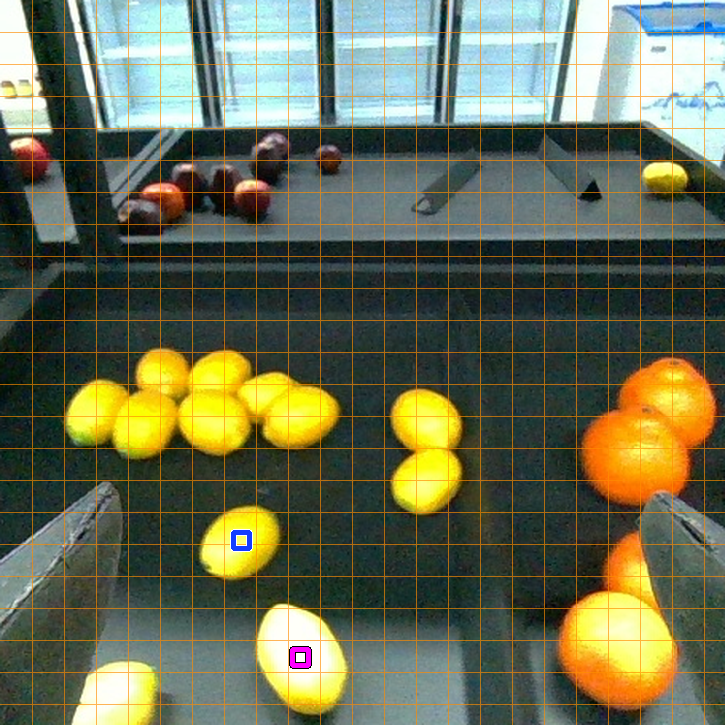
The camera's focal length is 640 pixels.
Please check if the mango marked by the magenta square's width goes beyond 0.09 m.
no

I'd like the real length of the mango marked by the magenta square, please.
Roughly 0.084 m at its longest.

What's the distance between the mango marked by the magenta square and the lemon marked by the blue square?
Looks like 0.134 m.

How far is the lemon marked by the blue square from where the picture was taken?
Somewhere near 0.562 m.

